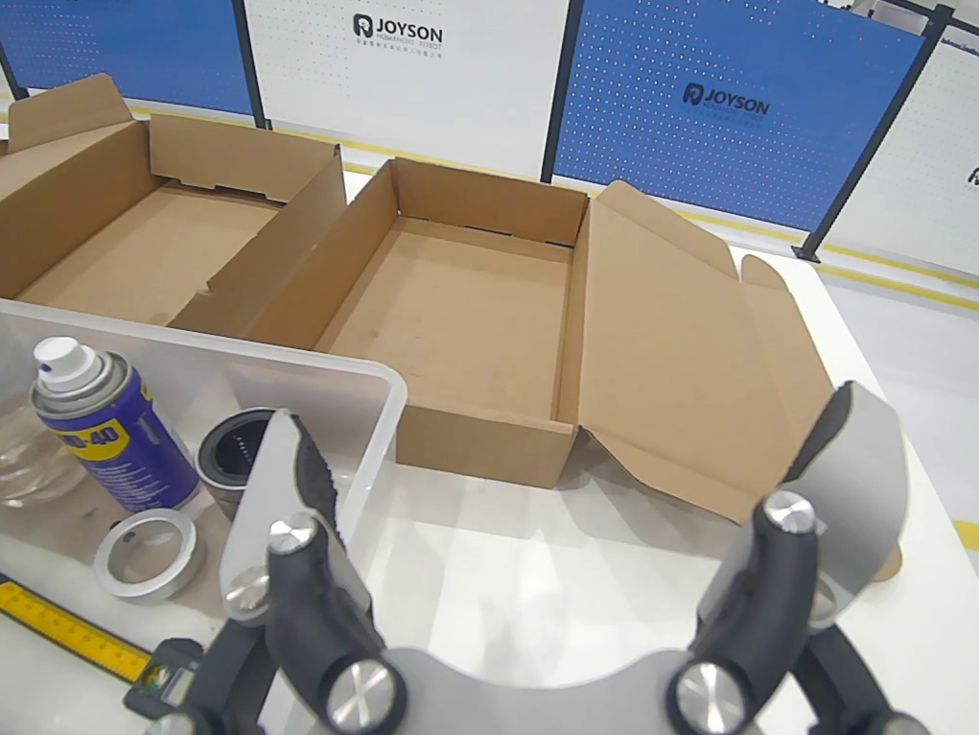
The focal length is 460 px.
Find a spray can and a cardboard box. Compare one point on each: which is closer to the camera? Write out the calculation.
Spray can: at (88, 396), depth ≈ 19.3 cm
Cardboard box: at (527, 312), depth ≈ 43.5 cm
Compare the depths: 19.3 < 43.5
Closer to the camera: spray can
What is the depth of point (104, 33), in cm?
202.1
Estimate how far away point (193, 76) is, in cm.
214.5
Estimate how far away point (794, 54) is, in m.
1.845
